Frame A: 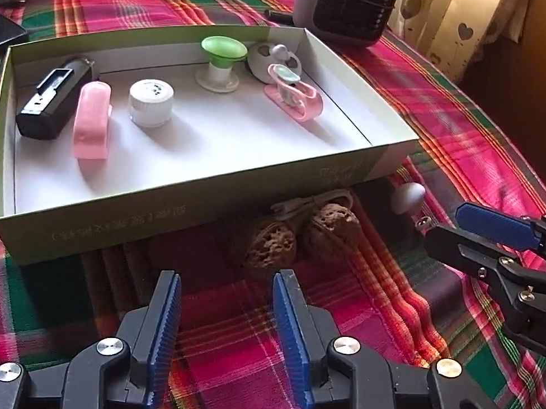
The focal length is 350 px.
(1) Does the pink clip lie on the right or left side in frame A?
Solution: left
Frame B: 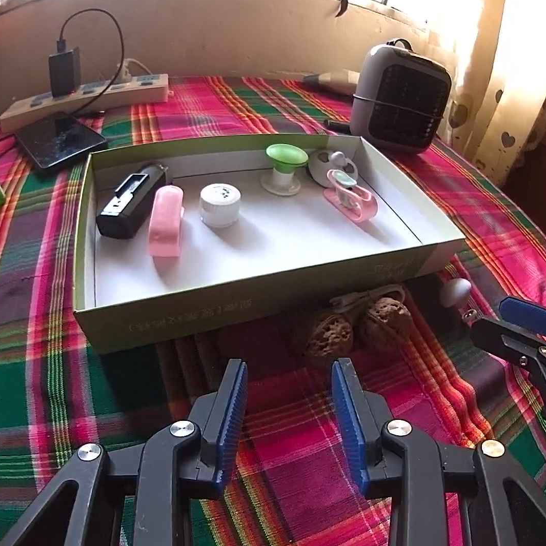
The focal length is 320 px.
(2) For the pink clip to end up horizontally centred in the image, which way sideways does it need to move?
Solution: right
